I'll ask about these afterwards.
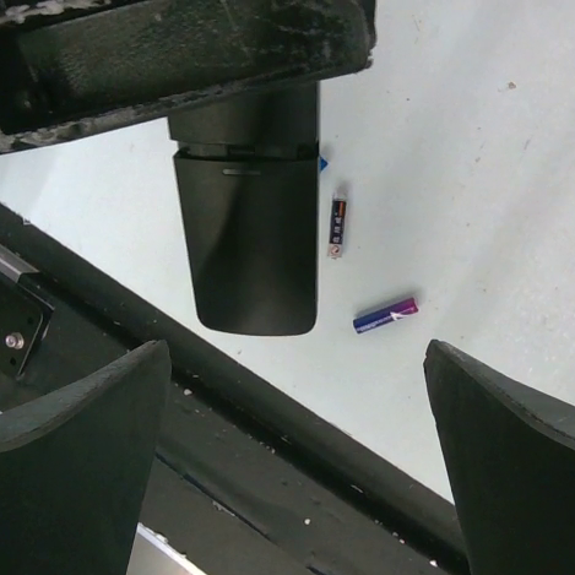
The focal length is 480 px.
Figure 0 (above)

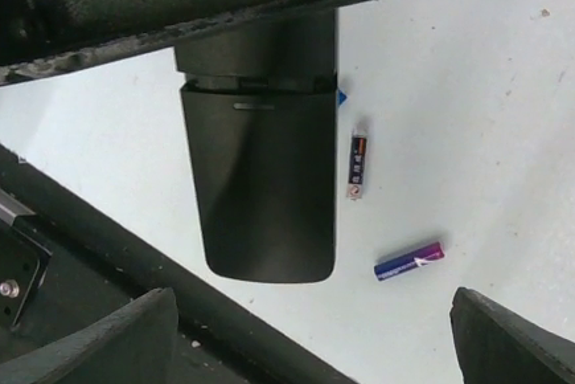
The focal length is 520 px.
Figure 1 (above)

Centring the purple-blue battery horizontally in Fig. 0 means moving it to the left.
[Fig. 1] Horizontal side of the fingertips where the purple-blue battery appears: right
